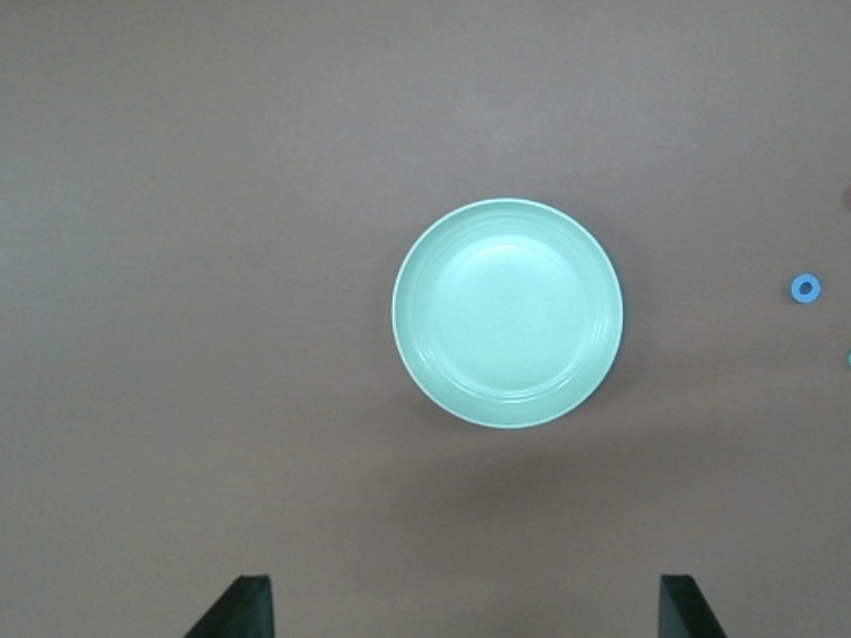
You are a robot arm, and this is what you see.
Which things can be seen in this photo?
A pale mint-green plate, a small blue ring, two tiny partly visible items at the right edge and two dark gripper tips are in view.
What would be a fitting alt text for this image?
A mint-green plate on a plain grey-brown surface, seen from above between two dark gripper tips, with a small blue ring off to the right.
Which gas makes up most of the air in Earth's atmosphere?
Nitrogen
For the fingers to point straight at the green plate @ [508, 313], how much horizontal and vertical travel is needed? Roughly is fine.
Translate 1 cm right and 5 cm up.
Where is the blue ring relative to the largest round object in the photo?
The blue ring is to the right of the plate.
